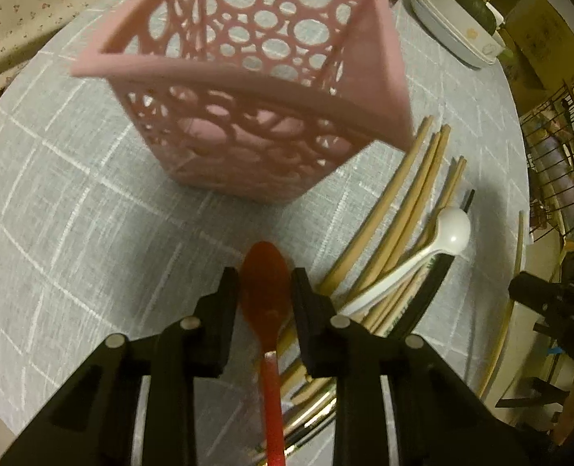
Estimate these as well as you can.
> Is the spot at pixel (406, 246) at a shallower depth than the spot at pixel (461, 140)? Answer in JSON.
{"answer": true}
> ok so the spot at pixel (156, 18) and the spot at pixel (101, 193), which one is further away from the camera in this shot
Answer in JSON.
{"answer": "spot at pixel (156, 18)"}
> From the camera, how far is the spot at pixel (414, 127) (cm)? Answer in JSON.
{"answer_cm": 18.9}
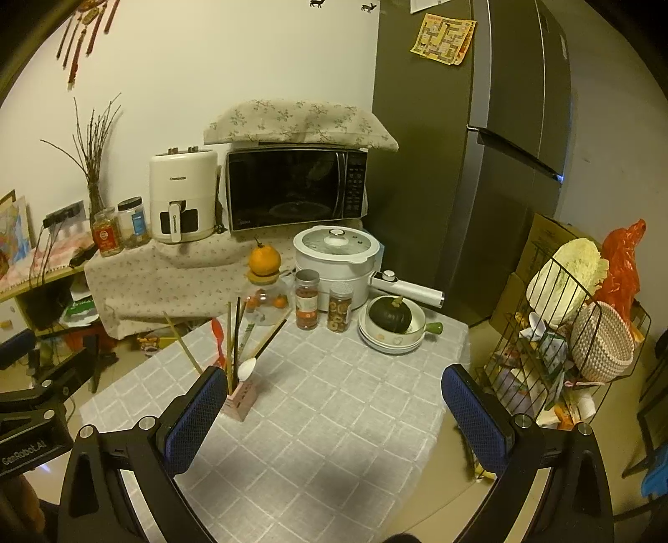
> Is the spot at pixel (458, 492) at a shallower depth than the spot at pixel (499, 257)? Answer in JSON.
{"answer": true}
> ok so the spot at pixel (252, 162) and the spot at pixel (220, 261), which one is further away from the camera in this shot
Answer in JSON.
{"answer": "spot at pixel (220, 261)"}
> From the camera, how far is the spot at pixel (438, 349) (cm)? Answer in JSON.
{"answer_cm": 67.9}
